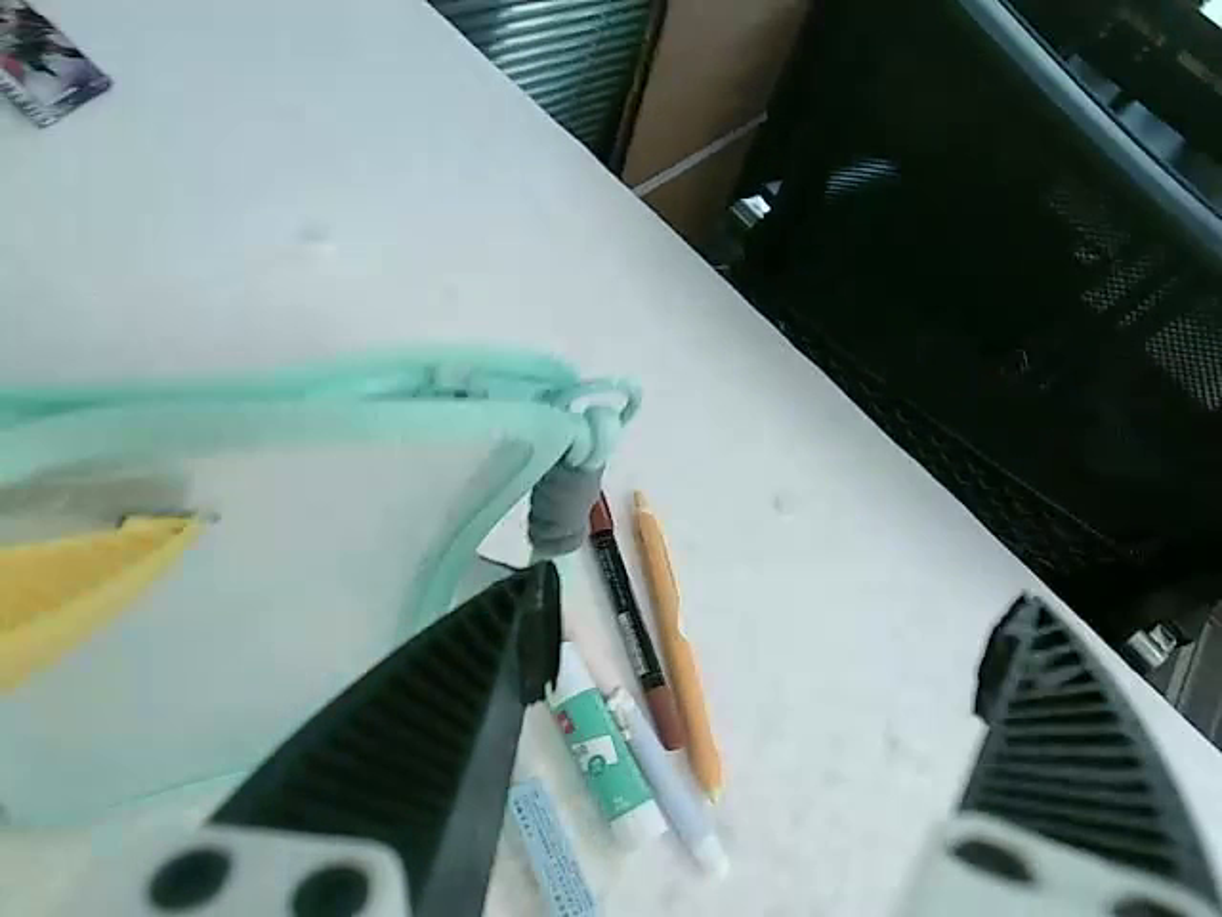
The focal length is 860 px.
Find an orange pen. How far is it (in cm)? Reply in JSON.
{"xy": [678, 652], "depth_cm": 38.5}
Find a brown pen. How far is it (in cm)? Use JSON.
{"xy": [631, 633], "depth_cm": 38.5}
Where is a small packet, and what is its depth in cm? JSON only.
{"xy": [545, 841], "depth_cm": 31.9}
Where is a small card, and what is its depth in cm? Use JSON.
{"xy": [42, 86], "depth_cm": 44.6}
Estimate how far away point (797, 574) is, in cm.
43.8
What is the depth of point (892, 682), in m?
0.421
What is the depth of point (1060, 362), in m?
0.555
